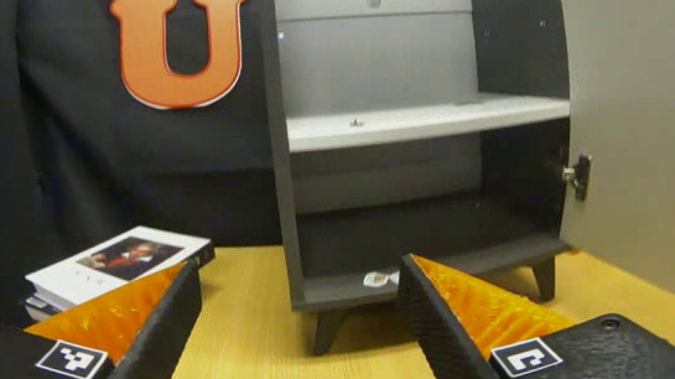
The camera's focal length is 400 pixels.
- Depth difference? the grey cabinet seen at (385, 14) vs. the spot at (336, 271). [cm]
- About 10.0 cm
- Depth difference? the spot at (209, 81) vs. the spot at (395, 97). [cm]
- About 11.2 cm
- Depth difference? the spot at (354, 223) vs. the spot at (309, 148). [cm]
- About 25.0 cm
- Does the spot at (429, 237) sit beyond the 80 cm mark from the camera? True or false?
- False
- How far is the spot at (375, 332) from me, looking through this camera? [cm]
- About 53.9 cm
- Please determine how far apart the grey cabinet seen at (385, 14) and the spot at (375, 332) are. [cm]
- About 55.4 cm
